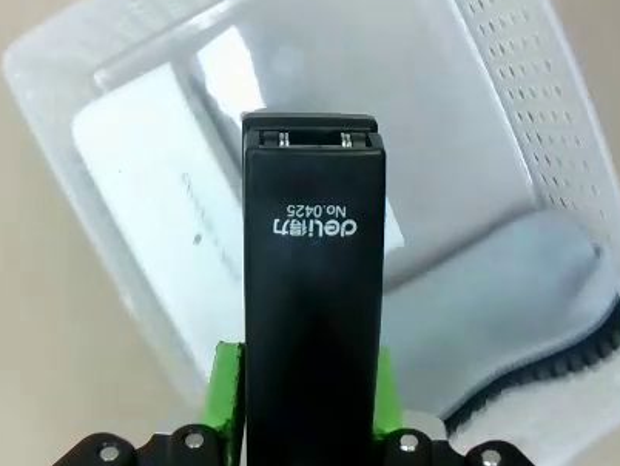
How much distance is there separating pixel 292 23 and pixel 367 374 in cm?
21.4

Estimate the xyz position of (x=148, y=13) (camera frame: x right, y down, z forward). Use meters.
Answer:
(-0.076, -0.105, 0.244)

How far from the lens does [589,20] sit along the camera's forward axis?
28.4cm

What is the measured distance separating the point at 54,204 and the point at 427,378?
0.707 feet

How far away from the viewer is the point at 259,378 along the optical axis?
10.7cm

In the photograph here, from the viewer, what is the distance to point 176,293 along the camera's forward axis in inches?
8.90

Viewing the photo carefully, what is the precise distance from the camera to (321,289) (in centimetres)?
10.4

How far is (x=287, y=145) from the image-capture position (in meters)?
0.098

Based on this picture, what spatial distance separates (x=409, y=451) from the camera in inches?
4.09

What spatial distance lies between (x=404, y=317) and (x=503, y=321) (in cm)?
4.7

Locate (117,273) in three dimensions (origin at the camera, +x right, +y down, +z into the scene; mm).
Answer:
(-105, 23, 293)

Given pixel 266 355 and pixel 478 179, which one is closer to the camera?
pixel 266 355

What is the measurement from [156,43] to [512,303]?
0.716ft

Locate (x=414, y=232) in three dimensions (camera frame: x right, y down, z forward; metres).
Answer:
(0.056, 0.000, 0.298)

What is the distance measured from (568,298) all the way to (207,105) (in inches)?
7.91

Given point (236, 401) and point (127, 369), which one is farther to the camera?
point (127, 369)

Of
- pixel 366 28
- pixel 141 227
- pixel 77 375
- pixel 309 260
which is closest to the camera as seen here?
pixel 309 260

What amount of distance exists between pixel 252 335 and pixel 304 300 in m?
0.012

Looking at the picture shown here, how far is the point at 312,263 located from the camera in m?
0.102

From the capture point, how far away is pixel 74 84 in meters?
0.269

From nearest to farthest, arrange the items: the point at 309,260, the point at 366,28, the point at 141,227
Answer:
1. the point at 309,260
2. the point at 141,227
3. the point at 366,28

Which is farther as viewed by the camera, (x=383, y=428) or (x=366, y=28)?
(x=366, y=28)

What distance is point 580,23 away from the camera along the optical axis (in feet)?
0.931
